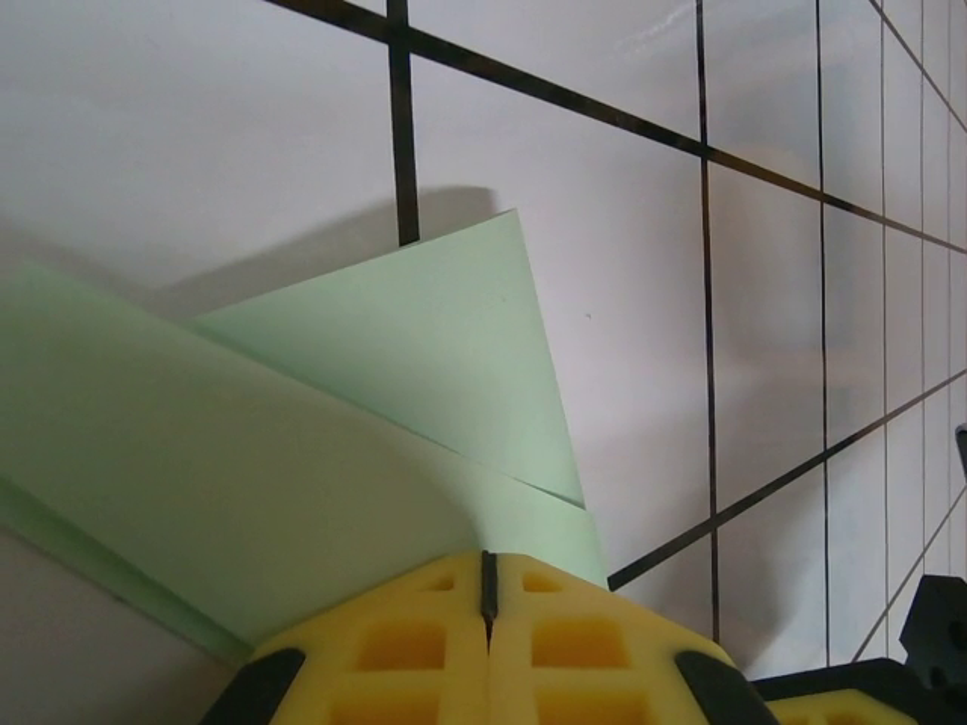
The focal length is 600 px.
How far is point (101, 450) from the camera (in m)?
0.062
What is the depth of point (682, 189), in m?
0.149
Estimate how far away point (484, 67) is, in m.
0.100
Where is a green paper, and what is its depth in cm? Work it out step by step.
Pixel: (260, 497)
Edge pixels: (207, 645), (321, 393)
Size in pixels = sqrt((321 - 207)**2 + (645 - 393)**2) = 277 px
Actual size ~ 3.2 cm
Depth = focal length * actual size / size in pixels = 600 * 3.2 / 277 = 6.9 cm
